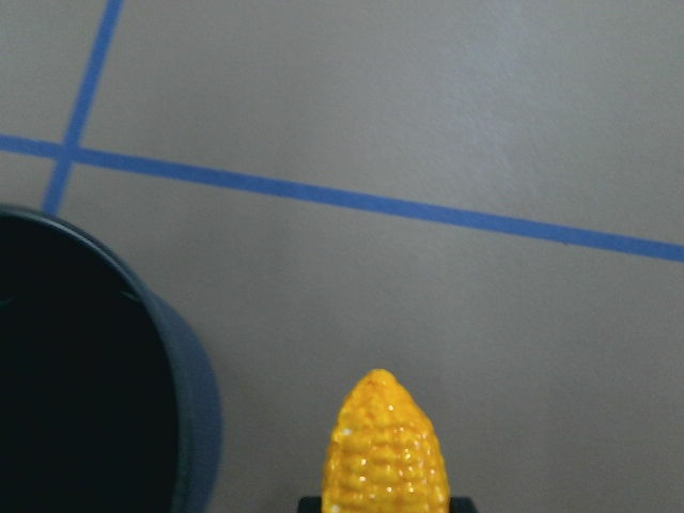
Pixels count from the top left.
What distance separates the spot at pixel (270,99) from the spot at pixel (553,350)? I need it in metres. Roughly is fine. Return JSON.
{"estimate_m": 0.24}
Range to the spot at pixel (94,362)? I need it in metres. Roughly is fine. Return JSON.
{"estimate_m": 0.28}
Estimate how far from the lens the spot at pixel (270,99) is. I need it in metres. Roughly is fine. Return JSON.
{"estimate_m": 0.33}
How far into the scene is the spot at pixel (573,449), counting from the camera? I need it in metres. Roughly is fine. Return JSON.
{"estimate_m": 0.27}
